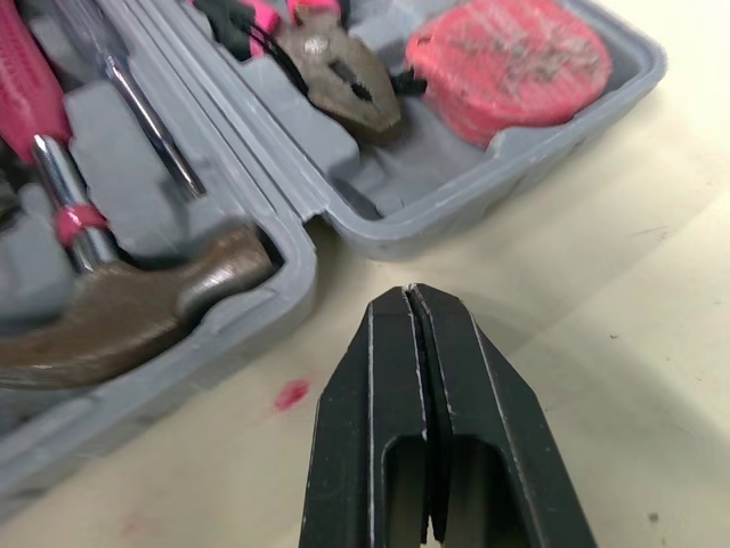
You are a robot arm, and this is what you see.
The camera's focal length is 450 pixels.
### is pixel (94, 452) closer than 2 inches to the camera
no

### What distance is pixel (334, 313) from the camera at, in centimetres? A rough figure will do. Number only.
12

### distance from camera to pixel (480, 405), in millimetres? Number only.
61

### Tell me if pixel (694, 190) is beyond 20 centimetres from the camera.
no

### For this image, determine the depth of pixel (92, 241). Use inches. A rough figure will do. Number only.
5

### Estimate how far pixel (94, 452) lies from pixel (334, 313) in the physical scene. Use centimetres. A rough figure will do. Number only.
6

